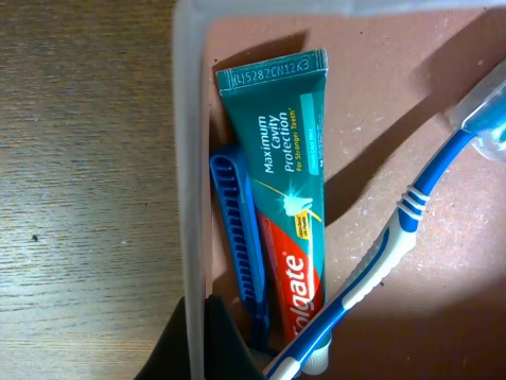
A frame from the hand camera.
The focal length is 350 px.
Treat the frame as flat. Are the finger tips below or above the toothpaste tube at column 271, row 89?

below

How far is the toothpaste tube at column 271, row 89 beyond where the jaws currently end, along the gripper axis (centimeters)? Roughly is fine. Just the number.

4

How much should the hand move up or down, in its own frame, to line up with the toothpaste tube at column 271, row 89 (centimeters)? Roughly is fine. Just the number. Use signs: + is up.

5

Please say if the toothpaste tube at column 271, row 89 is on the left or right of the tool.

right

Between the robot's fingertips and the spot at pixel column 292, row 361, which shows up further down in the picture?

the spot at pixel column 292, row 361

